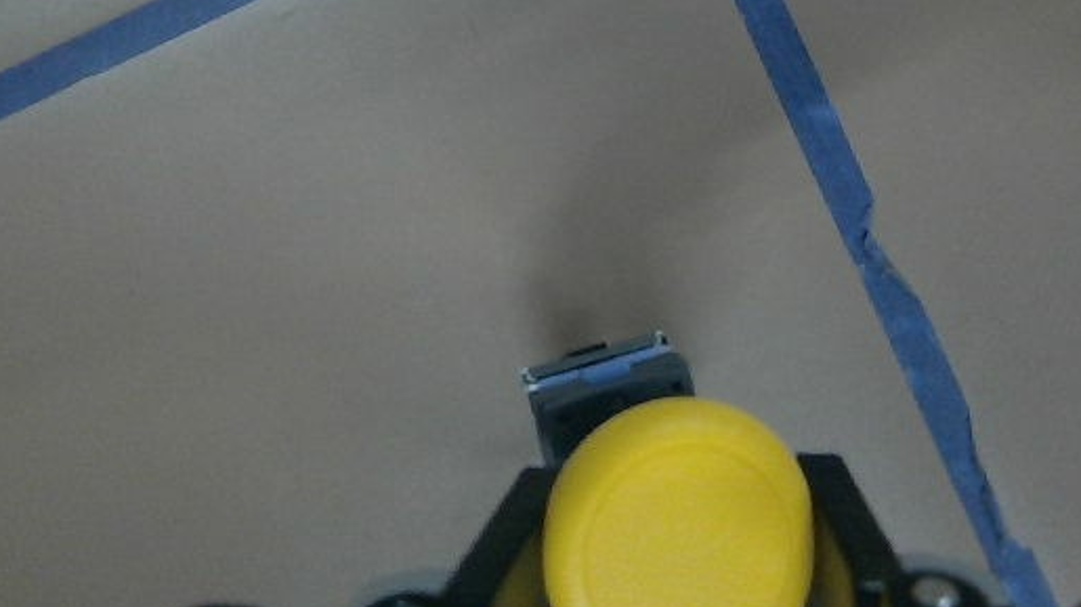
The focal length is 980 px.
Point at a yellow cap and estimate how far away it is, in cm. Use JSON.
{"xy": [676, 524], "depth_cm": 13.8}
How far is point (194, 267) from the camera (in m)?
0.227
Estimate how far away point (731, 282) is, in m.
0.219
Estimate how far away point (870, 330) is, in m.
0.218
